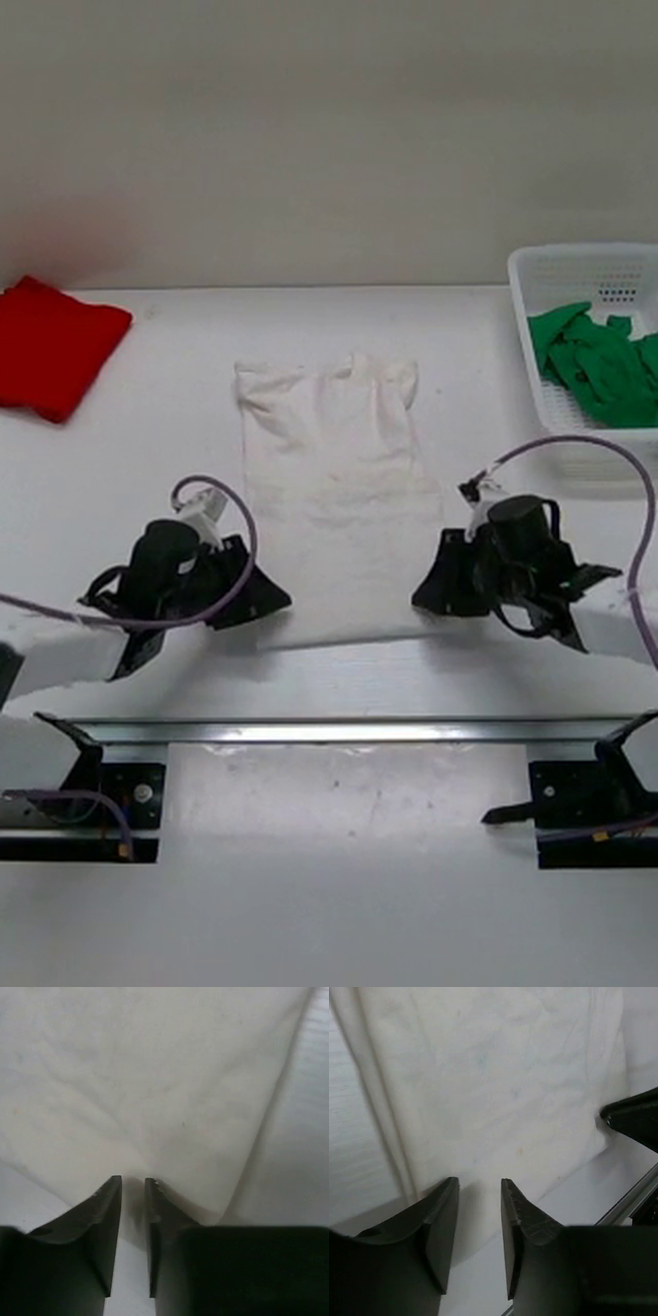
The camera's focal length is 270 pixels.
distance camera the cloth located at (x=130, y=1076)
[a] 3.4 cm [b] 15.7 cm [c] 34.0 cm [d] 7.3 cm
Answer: b
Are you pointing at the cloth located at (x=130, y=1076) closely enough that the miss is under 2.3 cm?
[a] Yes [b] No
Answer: b
